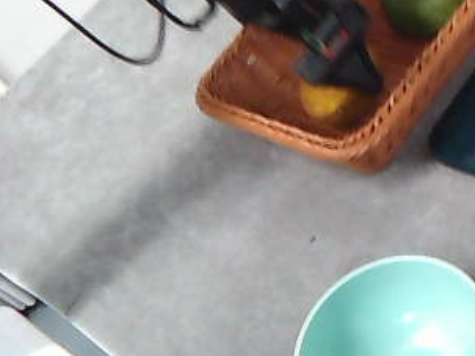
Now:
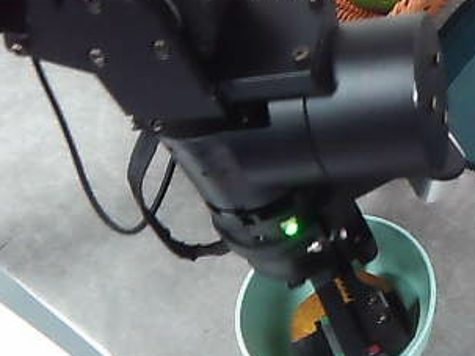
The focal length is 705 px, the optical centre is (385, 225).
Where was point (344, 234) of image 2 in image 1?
moved
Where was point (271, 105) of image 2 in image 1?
moved
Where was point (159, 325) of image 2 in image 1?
out of view
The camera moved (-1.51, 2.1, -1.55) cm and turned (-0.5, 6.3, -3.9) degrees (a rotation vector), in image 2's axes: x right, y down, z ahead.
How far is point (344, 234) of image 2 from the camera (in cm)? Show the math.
In image 1: it moved, so can't triangulate
Estimated depth ≈ 34.5 cm
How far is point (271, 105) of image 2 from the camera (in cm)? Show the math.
In image 1: it moved, so can't triangulate
Estimated depth ≈ 25.8 cm
